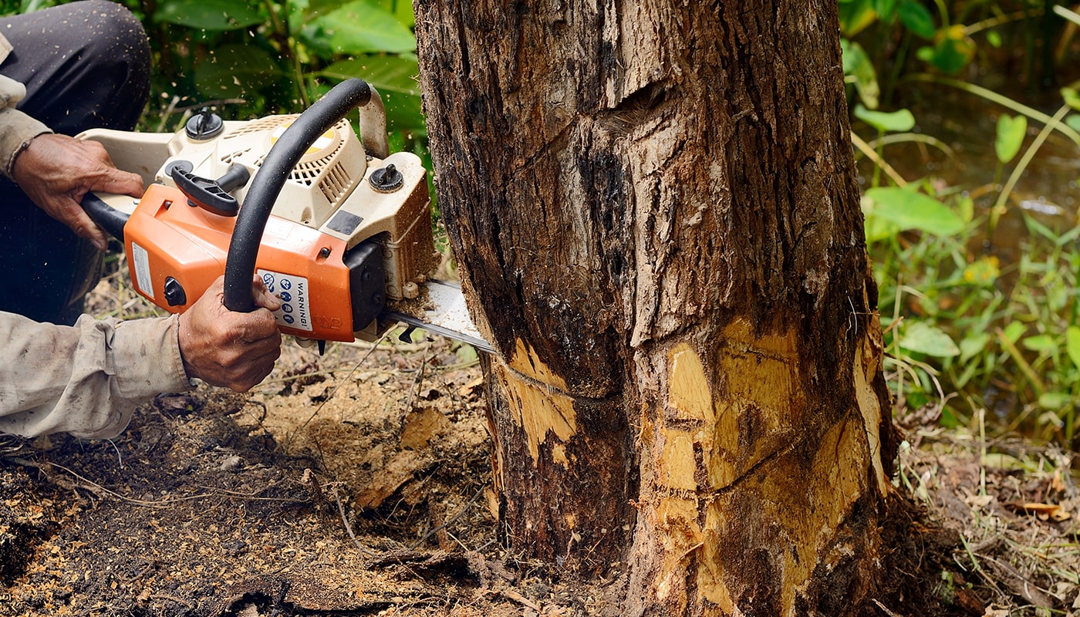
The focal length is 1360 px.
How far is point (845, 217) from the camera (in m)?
1.278
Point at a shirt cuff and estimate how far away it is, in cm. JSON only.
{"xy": [147, 358], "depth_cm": 146.3}
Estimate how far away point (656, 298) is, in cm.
123.6
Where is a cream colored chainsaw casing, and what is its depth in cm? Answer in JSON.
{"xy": [307, 187], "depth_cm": 139.0}
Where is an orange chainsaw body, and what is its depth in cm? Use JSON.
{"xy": [202, 252], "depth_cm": 143.1}
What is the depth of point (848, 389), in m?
1.328
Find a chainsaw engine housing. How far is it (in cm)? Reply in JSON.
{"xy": [305, 232], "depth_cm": 139.6}
